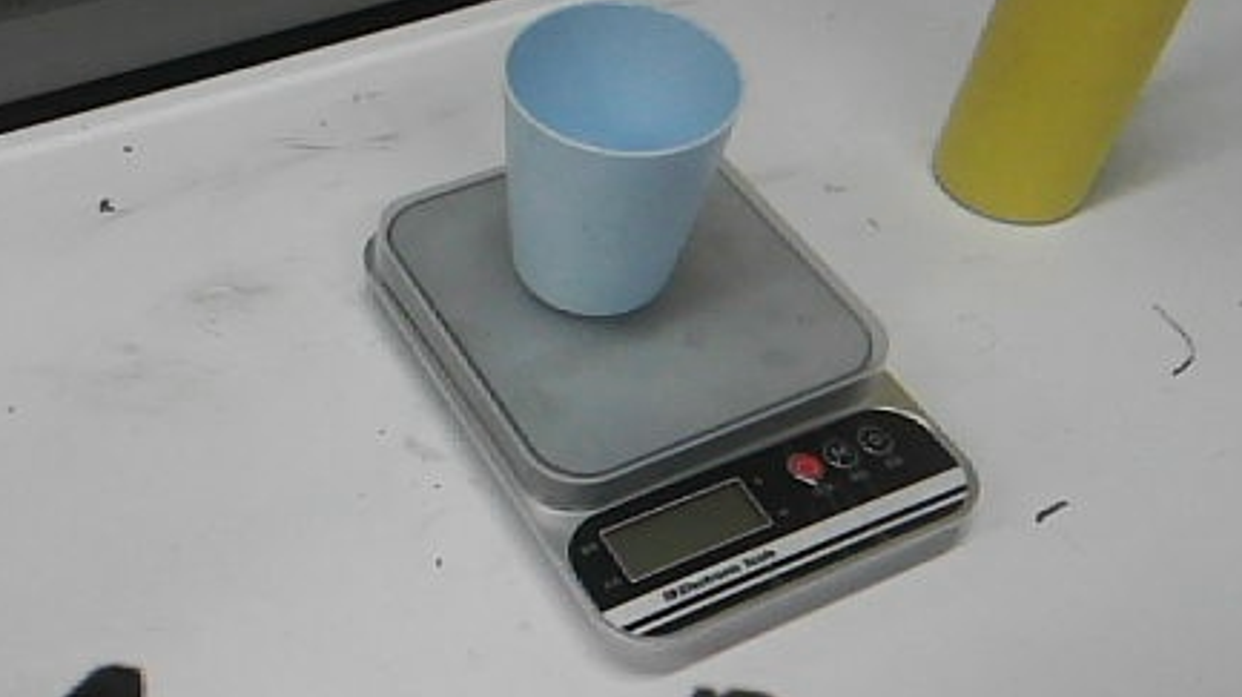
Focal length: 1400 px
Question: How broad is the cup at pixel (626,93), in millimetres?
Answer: Somewhere near 64 millimetres.

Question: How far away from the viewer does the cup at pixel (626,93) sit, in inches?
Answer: I'd estimate 18.7 inches.

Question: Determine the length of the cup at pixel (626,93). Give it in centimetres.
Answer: About 9.9 centimetres.

